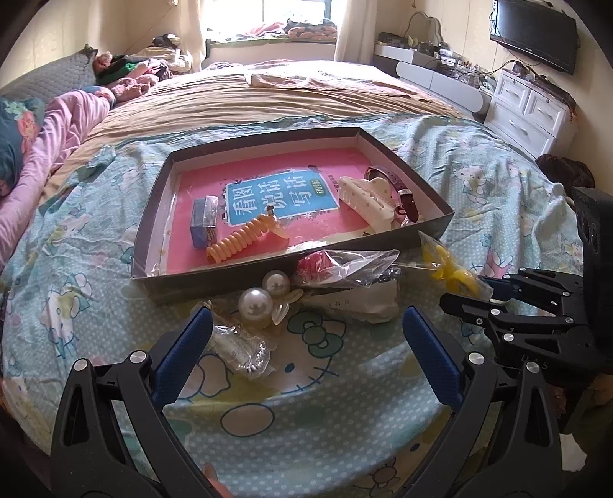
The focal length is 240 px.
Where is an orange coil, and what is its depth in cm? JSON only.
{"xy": [245, 239], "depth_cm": 20.8}
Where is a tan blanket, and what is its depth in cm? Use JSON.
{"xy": [267, 100], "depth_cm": 57.7}
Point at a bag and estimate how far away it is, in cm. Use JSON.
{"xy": [452, 268], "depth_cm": 16.7}
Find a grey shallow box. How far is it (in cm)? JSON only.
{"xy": [153, 229], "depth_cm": 20.4}
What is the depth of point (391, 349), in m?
0.152
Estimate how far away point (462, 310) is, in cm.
13.9
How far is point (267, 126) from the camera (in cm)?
43.1
